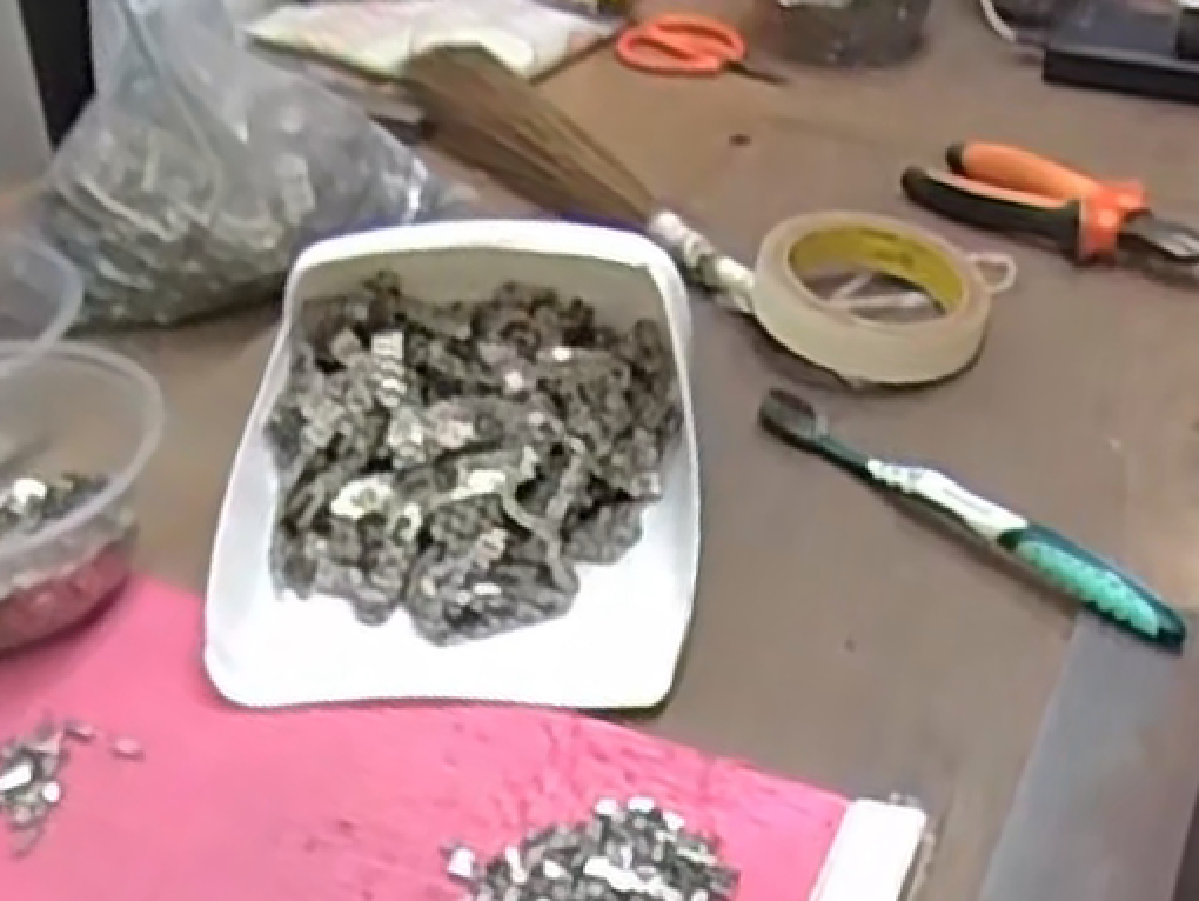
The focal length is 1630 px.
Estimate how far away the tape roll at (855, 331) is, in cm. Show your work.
Edge pixels: (752, 299), (994, 299)
Physical size across the line of sight: about 10.3 cm
Apparent size = 994 - 752 = 242 px
Depth = focal length * physical size / apparent size = 1630 * 10.3 / 242 = 69.4 cm
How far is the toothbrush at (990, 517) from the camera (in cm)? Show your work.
Edge pixels: (764, 401), (1187, 636)
Physical size across the line of sight: about 17.2 cm
Apparent size = sqrt((1187 - 764)^2 + (636 - 401)^2) = 484 px
Depth = focal length * physical size / apparent size = 1630 * 17.2 / 484 = 57.9 cm
